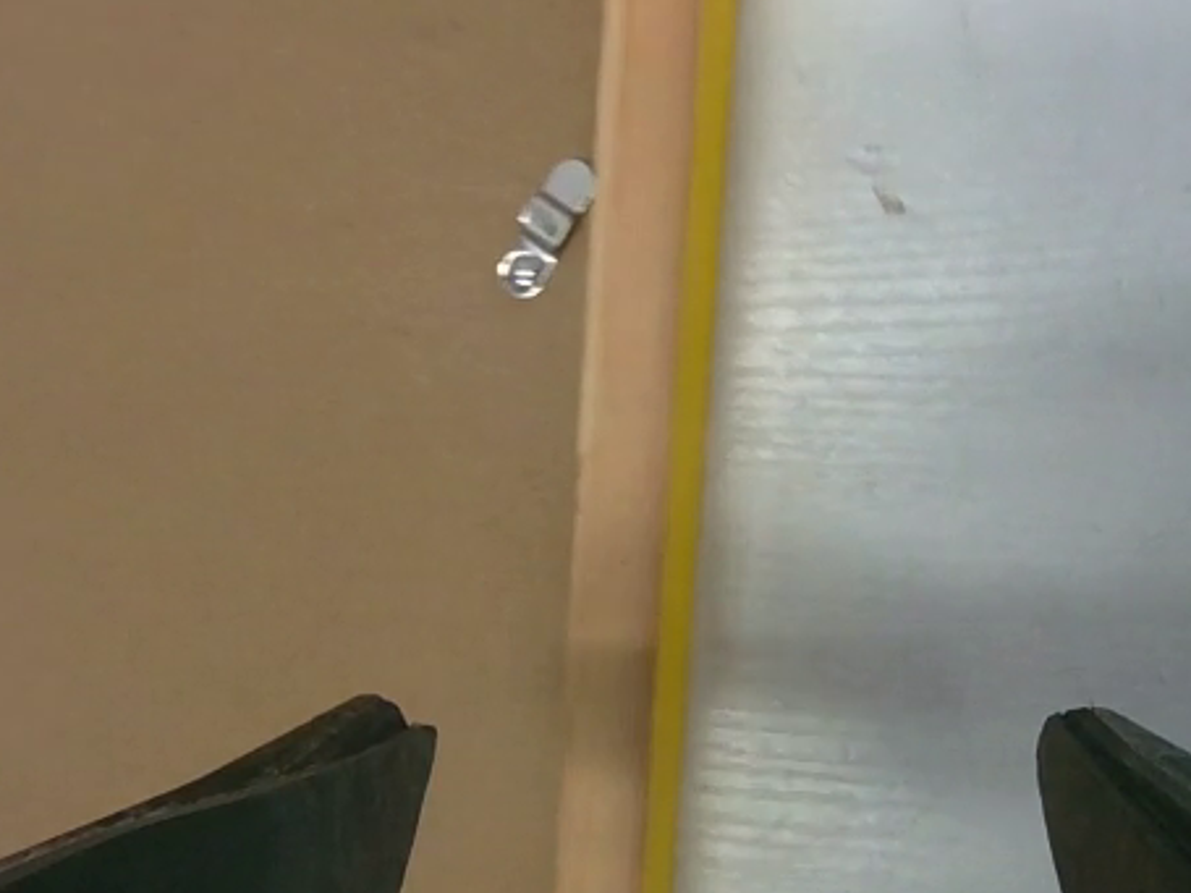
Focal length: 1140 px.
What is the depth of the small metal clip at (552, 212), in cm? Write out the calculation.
Actual size ≈ 2.5 cm
Opposite edges: (509, 291), (581, 160)
Apparent size = √((581 − 509)² + (291 − 160)²) = 149 px
Distance = focal length × actual size / apparent size = 1140 × 2.5 / 149 = 19.1 cm
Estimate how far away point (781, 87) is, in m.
0.18
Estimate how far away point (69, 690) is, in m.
0.23
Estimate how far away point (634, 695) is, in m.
0.20
